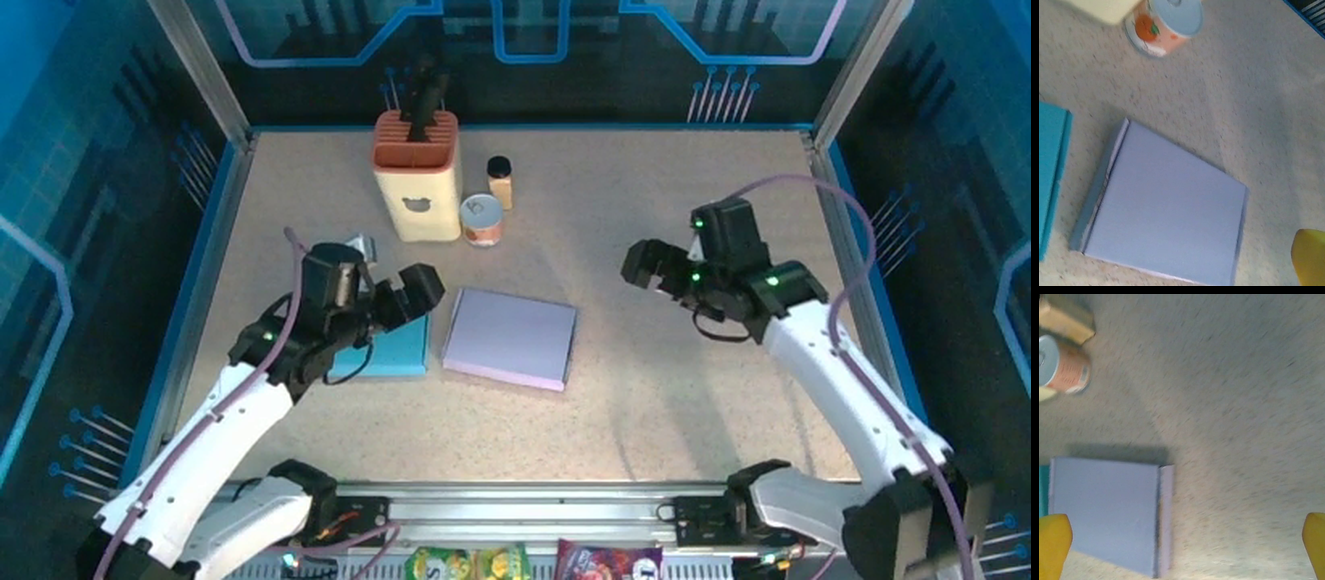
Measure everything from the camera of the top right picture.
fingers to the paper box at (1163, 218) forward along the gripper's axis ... 14 cm
